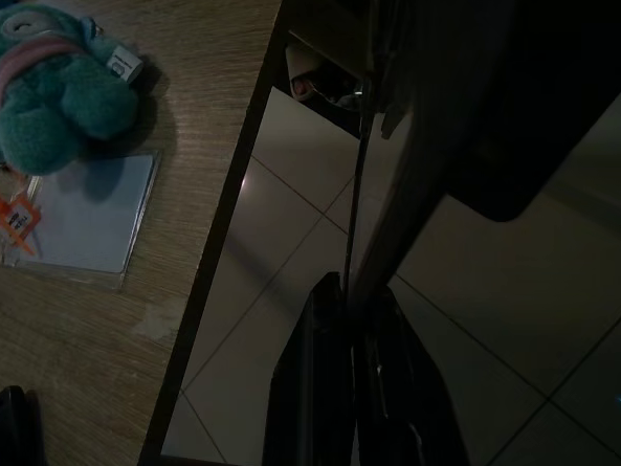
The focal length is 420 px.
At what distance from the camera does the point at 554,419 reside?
71.3 cm

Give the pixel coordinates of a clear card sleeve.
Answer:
(79, 215)

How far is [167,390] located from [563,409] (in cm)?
76.7

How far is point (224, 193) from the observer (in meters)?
0.177

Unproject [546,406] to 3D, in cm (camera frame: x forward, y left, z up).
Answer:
(72.4, -41.3, -30.5)

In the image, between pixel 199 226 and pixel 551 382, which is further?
pixel 551 382

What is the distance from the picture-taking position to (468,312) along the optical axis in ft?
2.691

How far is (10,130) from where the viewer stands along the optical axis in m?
0.200

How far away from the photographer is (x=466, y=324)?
818mm

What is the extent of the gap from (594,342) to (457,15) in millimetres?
817

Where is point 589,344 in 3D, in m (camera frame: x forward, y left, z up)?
(0.711, -0.480, -0.191)

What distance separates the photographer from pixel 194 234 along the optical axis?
18.0 centimetres

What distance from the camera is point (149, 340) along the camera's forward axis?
0.597 ft

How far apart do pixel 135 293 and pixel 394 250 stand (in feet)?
0.502

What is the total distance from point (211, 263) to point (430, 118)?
0.130 meters

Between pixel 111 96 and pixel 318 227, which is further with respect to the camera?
pixel 318 227

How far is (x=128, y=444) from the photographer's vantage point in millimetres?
175
